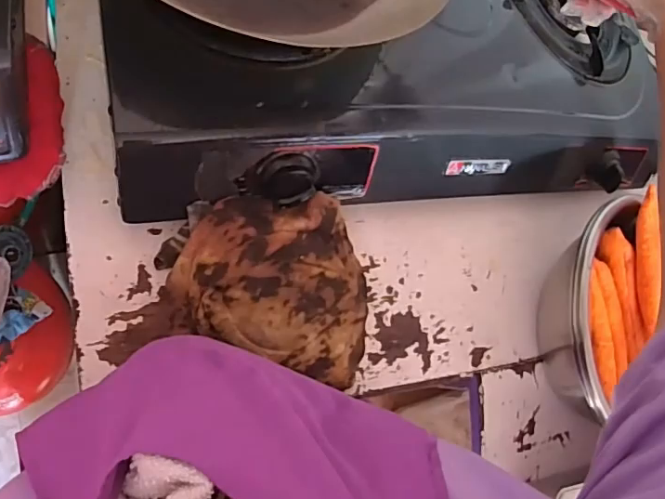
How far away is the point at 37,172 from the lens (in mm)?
408

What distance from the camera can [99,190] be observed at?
1.641ft

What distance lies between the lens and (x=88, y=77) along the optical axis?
51.1 centimetres

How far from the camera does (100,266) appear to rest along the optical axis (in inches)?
19.20

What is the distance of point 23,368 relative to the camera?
77.5cm

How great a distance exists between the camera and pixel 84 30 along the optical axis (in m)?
0.516

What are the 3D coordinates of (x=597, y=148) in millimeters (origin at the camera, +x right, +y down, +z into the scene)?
(328, -120, 629)

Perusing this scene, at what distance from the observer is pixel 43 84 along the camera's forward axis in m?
0.416

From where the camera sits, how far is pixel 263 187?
0.487 meters

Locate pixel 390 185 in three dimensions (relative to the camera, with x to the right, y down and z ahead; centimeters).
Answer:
(7.0, -7.3, 66.3)

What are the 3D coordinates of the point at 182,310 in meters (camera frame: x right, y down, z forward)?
(-0.135, 0.055, 0.502)

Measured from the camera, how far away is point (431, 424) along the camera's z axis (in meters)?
0.838
